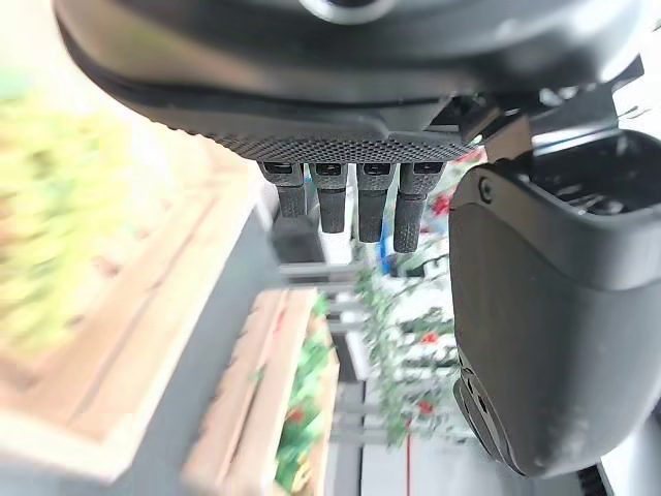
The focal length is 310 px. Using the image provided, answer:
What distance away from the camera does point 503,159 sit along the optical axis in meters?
0.068

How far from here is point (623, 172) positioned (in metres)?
0.058

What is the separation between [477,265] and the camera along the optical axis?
8.2 cm

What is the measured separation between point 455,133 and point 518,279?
0.035 metres

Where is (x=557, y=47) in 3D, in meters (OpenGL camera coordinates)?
(0.029, 0.029, -0.043)

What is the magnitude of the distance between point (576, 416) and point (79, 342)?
330 mm

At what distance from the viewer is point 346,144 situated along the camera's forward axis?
8.1cm

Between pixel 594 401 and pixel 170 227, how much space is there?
1.262ft

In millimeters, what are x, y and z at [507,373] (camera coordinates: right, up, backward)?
(41, -30, -82)

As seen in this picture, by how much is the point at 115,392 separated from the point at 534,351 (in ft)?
0.886

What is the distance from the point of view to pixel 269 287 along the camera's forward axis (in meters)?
0.718

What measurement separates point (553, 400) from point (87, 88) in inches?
15.96

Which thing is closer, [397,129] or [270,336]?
[397,129]

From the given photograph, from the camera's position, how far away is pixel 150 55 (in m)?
0.048

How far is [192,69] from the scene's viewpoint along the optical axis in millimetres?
50

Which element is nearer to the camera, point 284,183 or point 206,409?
point 284,183

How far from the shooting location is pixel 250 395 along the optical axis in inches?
19.64

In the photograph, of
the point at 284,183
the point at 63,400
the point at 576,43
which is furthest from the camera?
the point at 63,400

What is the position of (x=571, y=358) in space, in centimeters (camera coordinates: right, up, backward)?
(4.6, -2.0, -6.4)

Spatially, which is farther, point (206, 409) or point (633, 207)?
point (206, 409)

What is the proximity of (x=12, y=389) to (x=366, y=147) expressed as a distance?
31.9cm

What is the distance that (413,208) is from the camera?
0.478 ft

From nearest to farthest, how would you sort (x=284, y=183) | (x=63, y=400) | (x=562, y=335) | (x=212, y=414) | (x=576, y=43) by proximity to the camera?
(x=576, y=43) < (x=562, y=335) < (x=284, y=183) < (x=63, y=400) < (x=212, y=414)
